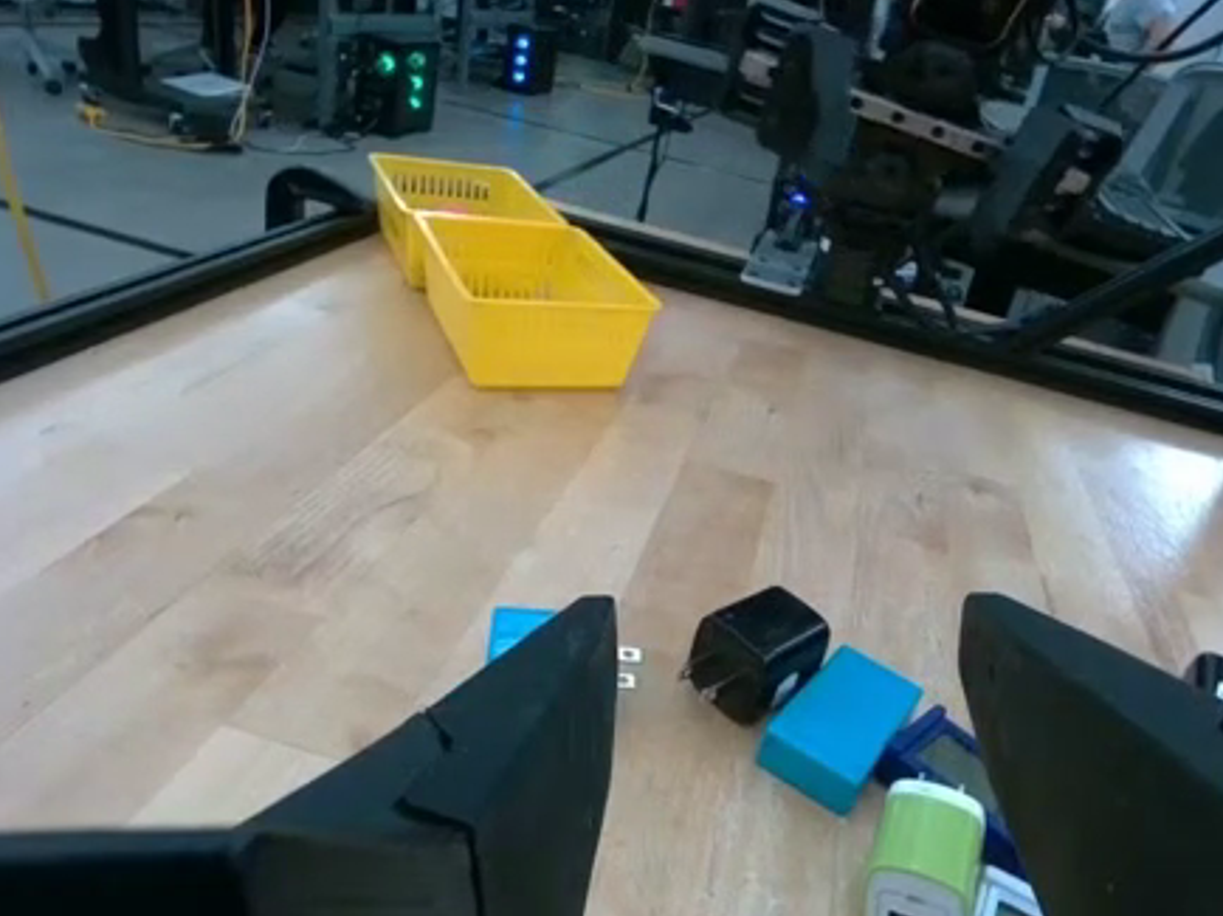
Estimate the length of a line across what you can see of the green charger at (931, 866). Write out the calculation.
Real size ≈ 2.9 cm
Edges: (872, 857), (978, 874)
Size in pixels = √((978 - 872)² + (874 - 857)²) = 107 px
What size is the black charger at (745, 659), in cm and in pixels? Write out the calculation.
Real size ≈ 4.8 cm
Edges: (707, 698), (801, 604)
Size in pixels = √((801 - 707)² + (698 - 604)²) = 133 px
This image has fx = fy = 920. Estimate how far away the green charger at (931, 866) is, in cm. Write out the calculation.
Distance = focal length · real size / size in pixels = 920 · 2.9 / 107 = 24.9 cm
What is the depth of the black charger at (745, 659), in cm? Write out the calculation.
Distance = focal length · real size / size in pixels = 920 · 4.8 / 133 = 33.2 cm
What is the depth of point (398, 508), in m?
0.39
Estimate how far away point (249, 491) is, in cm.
37.9
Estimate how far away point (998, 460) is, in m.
0.57
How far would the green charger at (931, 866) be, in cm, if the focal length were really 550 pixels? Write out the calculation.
Distance = focal length · real size / size in pixels = 550 · 2.9 / 107 = 14.9 cm
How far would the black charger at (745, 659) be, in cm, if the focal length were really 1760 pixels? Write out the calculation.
Distance = focal length · real size / size in pixels = 1760 · 4.8 / 133 = 63.5 cm
